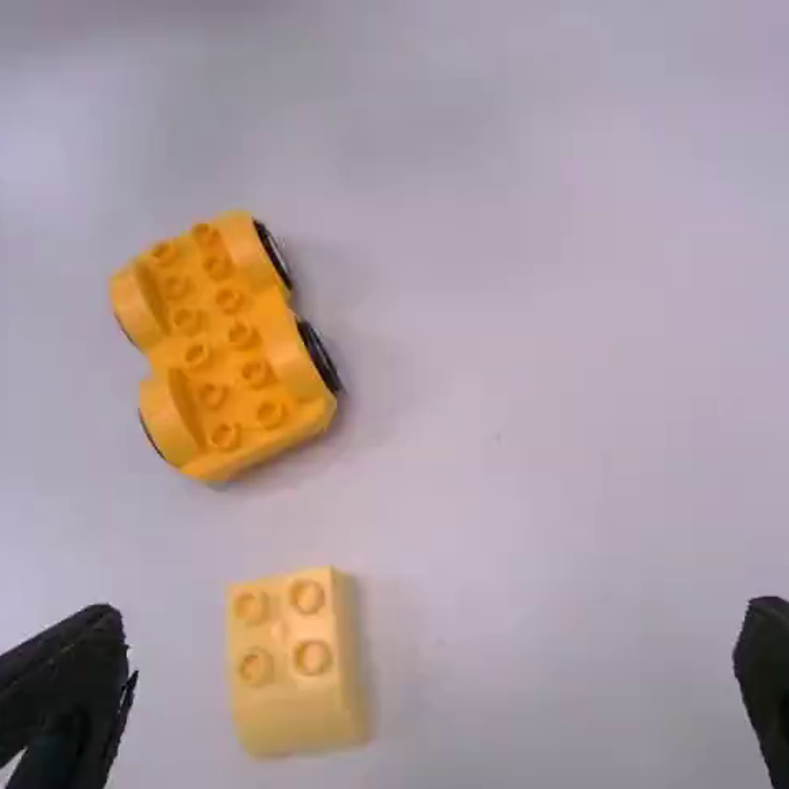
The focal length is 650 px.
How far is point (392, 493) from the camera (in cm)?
20.3
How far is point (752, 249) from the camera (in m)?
0.217
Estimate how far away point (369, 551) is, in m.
0.197
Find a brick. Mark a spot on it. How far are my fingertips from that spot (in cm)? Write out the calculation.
Where the fingertips would meet: pixel (435, 638), depth ≈ 9.5 cm
Brick: pixel (296, 661), depth ≈ 16.8 cm
Forward = object depth − fingertip depth = 16.8 − 9.5 = 7.3 cm
Right of the fingertips ≈ -3.6 cm
Down from the fingertips ≈ 3.3 cm
Distance = √(forward² + right² + down²) = √(7.3² + (-3.6)² + 3.3²) = 8.8 cm
